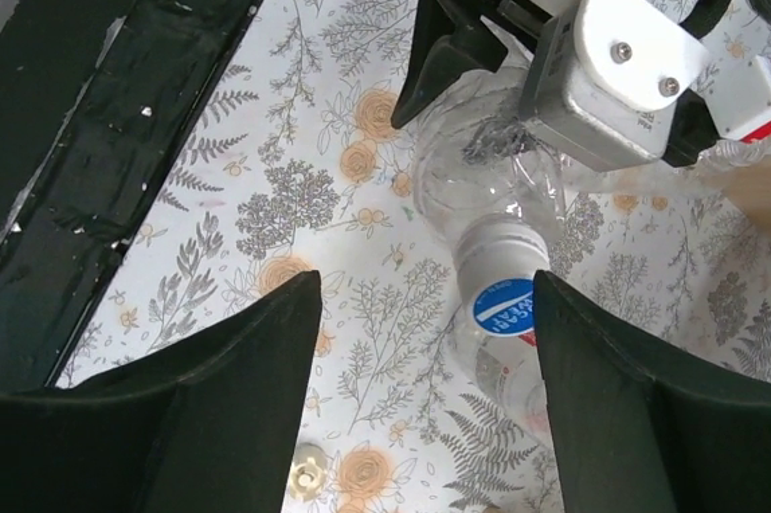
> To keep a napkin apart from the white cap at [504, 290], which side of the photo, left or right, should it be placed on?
Left
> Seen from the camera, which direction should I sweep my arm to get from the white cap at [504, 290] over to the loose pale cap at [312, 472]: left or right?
Left
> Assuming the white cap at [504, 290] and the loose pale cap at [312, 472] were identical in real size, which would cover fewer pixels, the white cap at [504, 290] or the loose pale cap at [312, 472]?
The loose pale cap
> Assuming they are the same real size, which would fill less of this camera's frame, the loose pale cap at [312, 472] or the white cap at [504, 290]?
The loose pale cap
